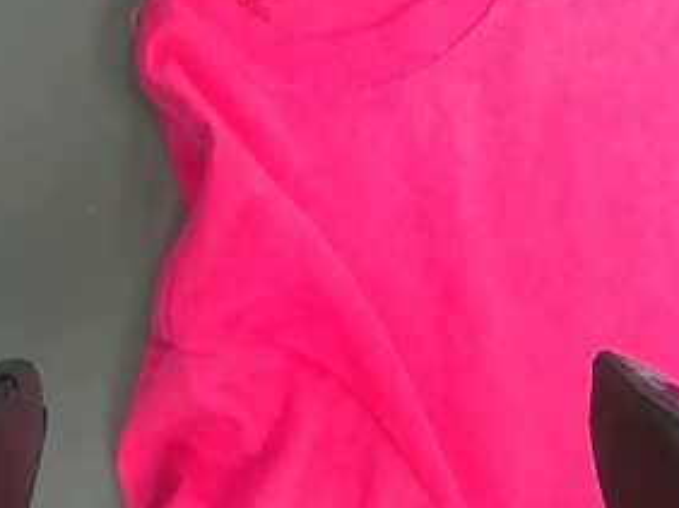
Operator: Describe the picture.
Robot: A bright pink shirt with a round neckline lies on a grey surface, with dark gripper fingers at the left and right edges.
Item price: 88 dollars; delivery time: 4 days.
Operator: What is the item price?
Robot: 88 dollars
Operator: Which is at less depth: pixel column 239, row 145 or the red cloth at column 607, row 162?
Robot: Pixel column 239, row 145
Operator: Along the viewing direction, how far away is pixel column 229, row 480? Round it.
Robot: 10 in
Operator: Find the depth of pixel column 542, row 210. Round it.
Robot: 12 in
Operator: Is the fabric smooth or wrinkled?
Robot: Partly wrinkled, with folds on the left
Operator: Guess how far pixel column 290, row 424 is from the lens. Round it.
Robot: 10 in
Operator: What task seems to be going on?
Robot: The gripper seems to be handling or folding a garment.
